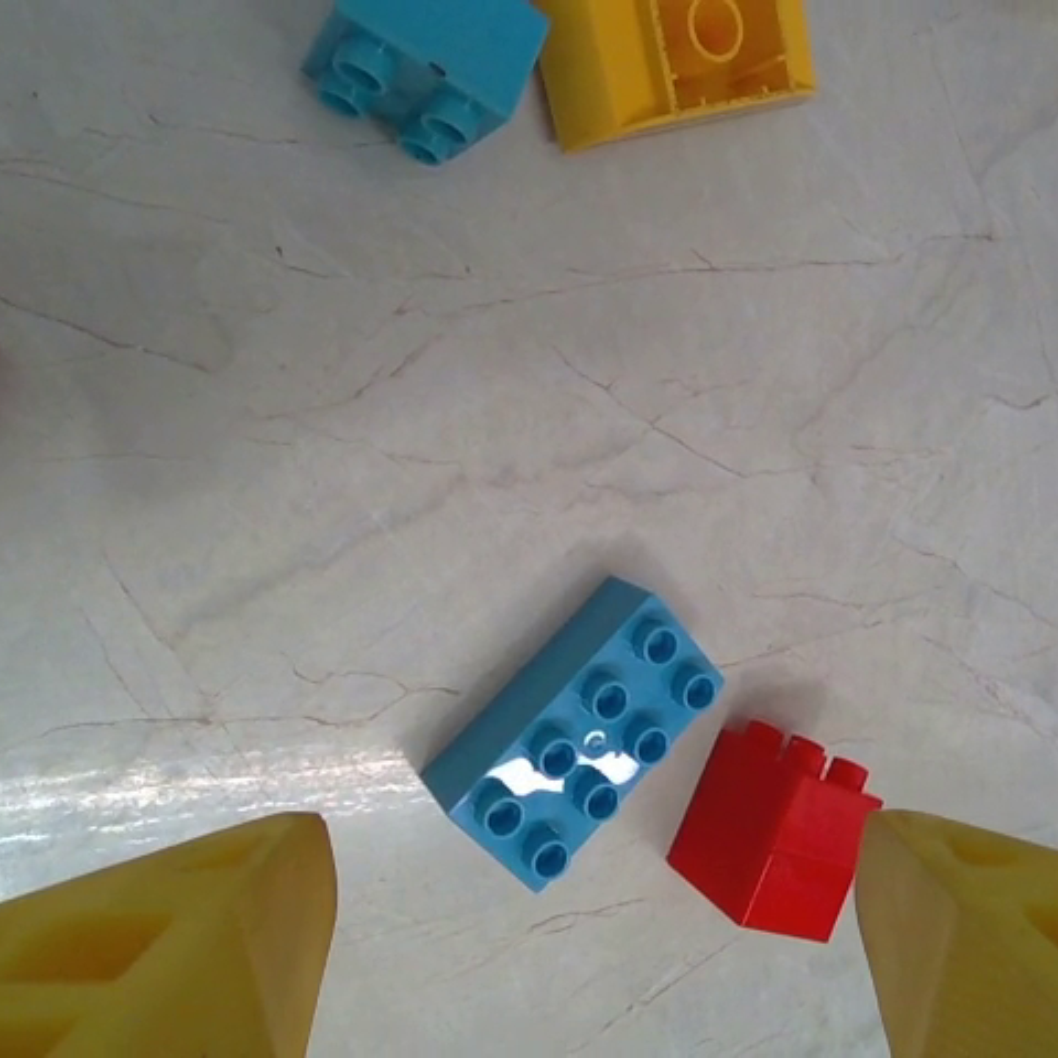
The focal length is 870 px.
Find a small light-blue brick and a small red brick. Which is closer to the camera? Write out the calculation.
Small light-blue brick: at (424, 67), depth: about 13.8 cm
Small red brick: at (776, 832), depth: about 20.1 cm
Depths: 13.8 < 20.1
Closer to the camera: small light-blue brick
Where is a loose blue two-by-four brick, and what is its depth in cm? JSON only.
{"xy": [574, 732], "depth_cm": 18.5}
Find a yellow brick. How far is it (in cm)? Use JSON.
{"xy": [677, 67], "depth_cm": 17.1}
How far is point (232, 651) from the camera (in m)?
0.17
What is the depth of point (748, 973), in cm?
24.7
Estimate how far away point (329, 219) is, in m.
0.16
